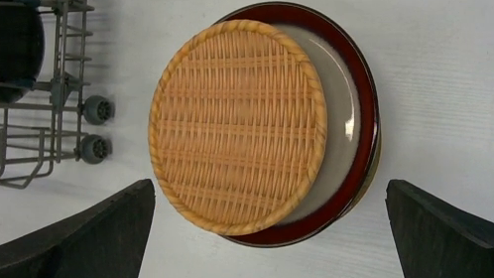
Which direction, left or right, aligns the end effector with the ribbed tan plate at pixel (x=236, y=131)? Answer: Left.
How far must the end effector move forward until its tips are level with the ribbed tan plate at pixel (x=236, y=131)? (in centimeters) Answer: About 13.3 centimeters.
